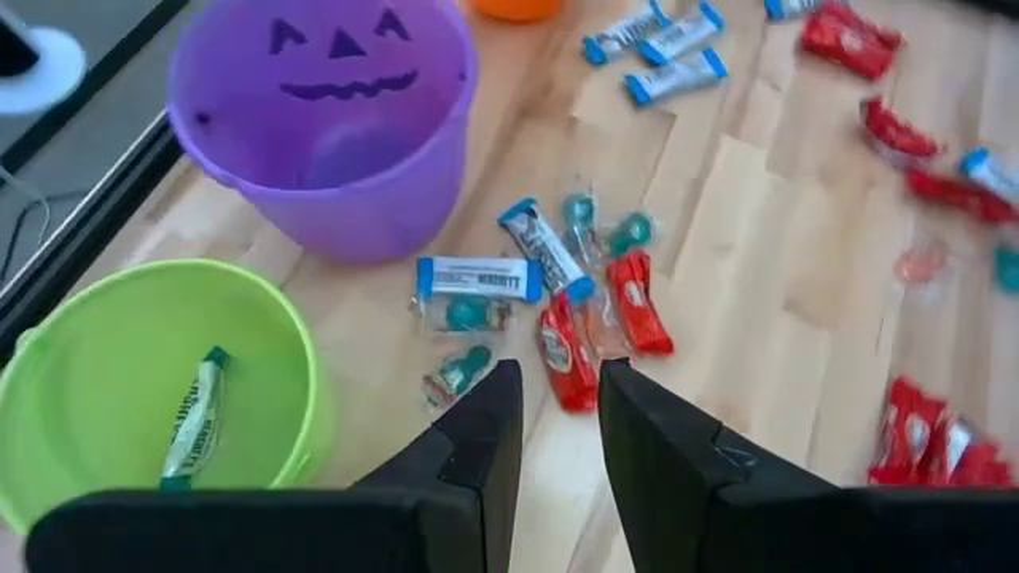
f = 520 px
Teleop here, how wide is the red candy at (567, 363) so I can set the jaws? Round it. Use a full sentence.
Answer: Width-wise, the red candy at (567, 363) comes in at 1 inch.
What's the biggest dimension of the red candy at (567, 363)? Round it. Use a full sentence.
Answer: The actual length of the red candy at (567, 363) is close to 3 inches.
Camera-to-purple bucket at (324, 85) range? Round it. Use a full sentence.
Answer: The camera is separated from the purple bucket at (324, 85) by 16 inches.
